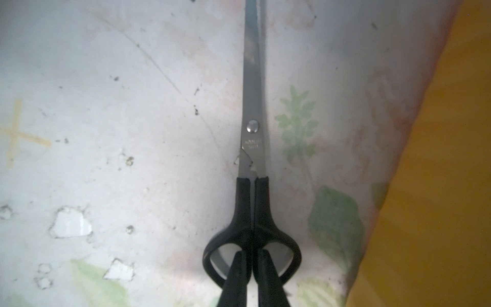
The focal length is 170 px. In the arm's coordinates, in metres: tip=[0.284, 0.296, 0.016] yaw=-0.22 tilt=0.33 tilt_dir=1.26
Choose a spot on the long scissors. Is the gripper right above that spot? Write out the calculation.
Long scissors: pixel (251, 231)
Where the gripper would land: (248, 251)
Error right in the image: about 0.002 m
Error up in the image: about 0.015 m
Image right, in the arm's axes = (cos(yaw), sin(yaw)) = (cos(-0.22), sin(-0.22)) = (0.976, -0.218)
Image up, in the arm's axes = (-sin(yaw), cos(yaw)) = (0.218, 0.976)
Move = error right * image right + error up * image up = 0.002 * (0.976, -0.218) + 0.015 * (0.218, 0.976) = (0.005, 0.014) m
Goal = tip + move = (0.284, 0.296) + (0.005, 0.014) = (0.289, 0.310) m
Distance to move = sqrt(0.005^2 + 0.014^2) = 0.015 m
Lined up (within 0.02 m)? 0.015 < 0.02, so yes
